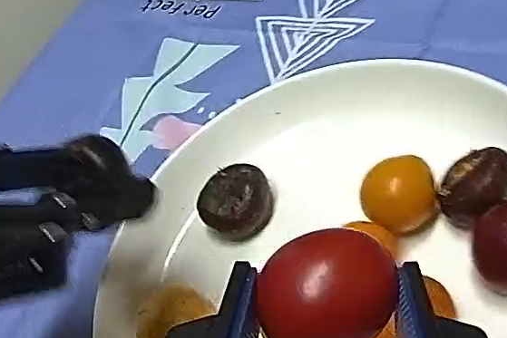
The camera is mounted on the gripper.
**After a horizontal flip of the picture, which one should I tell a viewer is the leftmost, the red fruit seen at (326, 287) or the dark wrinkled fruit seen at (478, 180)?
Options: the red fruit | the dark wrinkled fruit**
the dark wrinkled fruit

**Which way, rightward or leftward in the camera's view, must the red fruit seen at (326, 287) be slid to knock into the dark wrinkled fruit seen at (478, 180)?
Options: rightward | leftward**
rightward

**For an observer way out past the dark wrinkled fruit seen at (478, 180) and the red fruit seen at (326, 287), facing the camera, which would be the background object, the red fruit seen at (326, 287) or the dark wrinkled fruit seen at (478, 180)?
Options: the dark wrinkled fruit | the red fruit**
the red fruit

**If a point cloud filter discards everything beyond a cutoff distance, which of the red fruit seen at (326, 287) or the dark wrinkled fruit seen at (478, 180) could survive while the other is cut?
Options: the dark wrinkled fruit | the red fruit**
the red fruit

